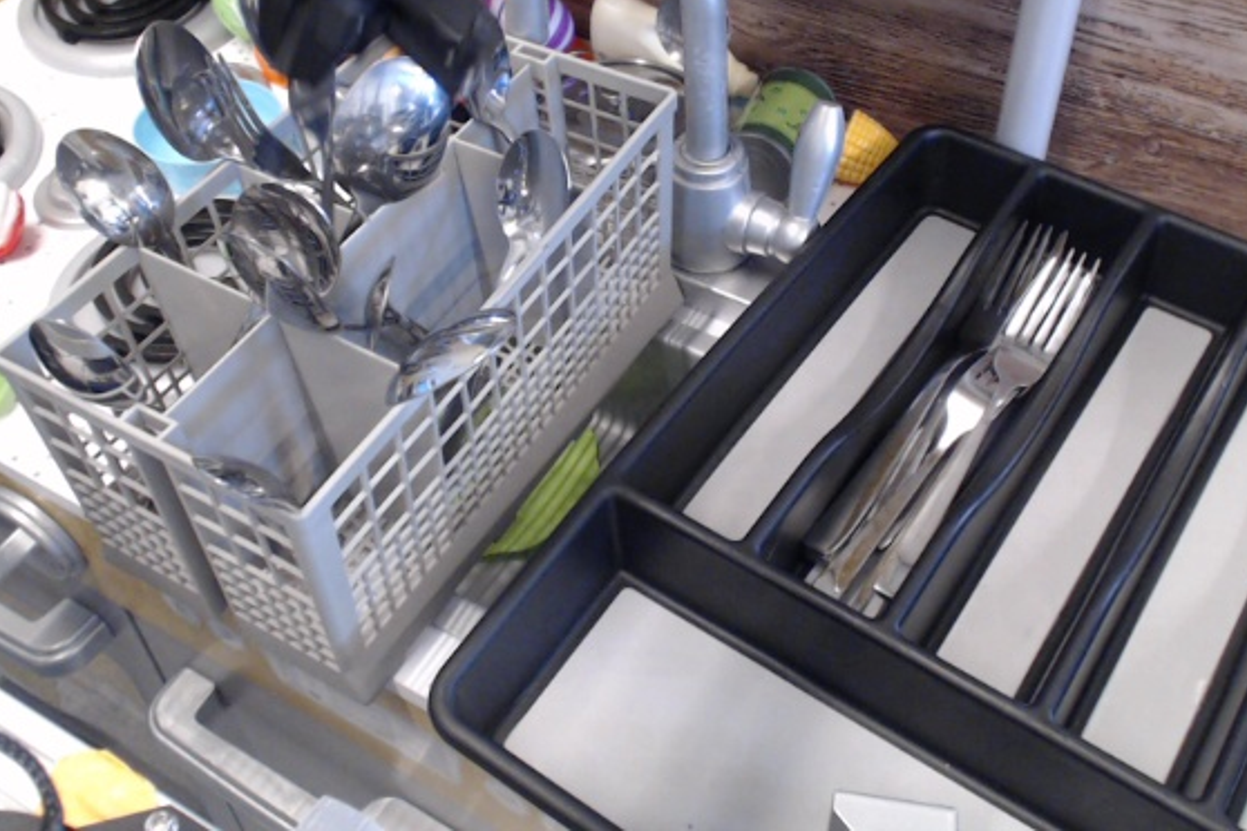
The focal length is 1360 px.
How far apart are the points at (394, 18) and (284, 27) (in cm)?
4.8
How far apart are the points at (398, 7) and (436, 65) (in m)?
0.021
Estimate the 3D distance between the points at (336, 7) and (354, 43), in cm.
1.3
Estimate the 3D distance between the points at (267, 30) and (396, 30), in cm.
4.8
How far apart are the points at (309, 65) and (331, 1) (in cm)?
3.1
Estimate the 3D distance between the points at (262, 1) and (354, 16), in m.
0.038
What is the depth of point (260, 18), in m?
0.407
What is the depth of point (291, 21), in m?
0.414
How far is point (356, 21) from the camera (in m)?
0.383
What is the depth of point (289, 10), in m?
0.406
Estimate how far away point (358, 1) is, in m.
0.380
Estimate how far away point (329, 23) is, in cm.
38.8
